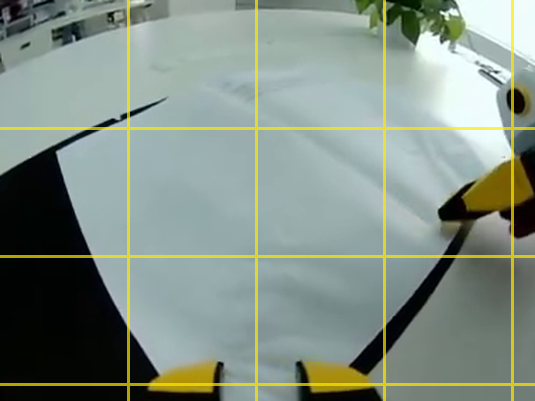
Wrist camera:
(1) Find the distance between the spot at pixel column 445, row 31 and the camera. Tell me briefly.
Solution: 70.5 cm, roughly.
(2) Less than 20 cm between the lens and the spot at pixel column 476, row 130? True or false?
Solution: false
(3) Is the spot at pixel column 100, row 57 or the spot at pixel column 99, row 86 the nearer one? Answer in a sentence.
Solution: The spot at pixel column 99, row 86 is in front.
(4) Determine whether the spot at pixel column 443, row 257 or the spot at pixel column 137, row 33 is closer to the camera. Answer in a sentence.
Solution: I'd say the spot at pixel column 443, row 257.
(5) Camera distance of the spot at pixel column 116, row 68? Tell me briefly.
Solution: 42.4 cm from the camera.
